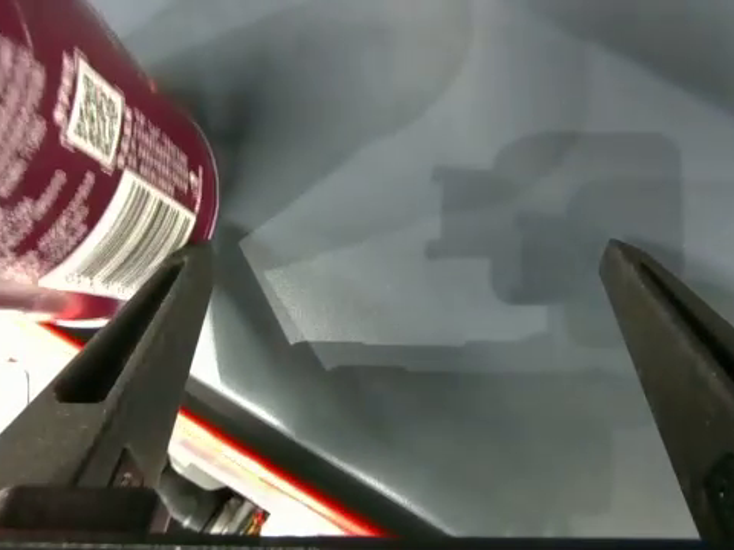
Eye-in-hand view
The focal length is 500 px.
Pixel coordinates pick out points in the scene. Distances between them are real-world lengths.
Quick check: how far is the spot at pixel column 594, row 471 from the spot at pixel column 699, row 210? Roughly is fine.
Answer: I'd say 0.08 m.
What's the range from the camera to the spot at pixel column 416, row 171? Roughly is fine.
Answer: Its depth is about 0.14 m.
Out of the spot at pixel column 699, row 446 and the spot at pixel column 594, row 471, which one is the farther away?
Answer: The spot at pixel column 594, row 471.
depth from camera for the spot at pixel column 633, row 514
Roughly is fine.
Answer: Around 0.13 m.
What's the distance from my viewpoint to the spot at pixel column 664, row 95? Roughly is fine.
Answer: 0.14 m from the camera.
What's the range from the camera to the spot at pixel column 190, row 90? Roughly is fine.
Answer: Its depth is about 0.15 m.
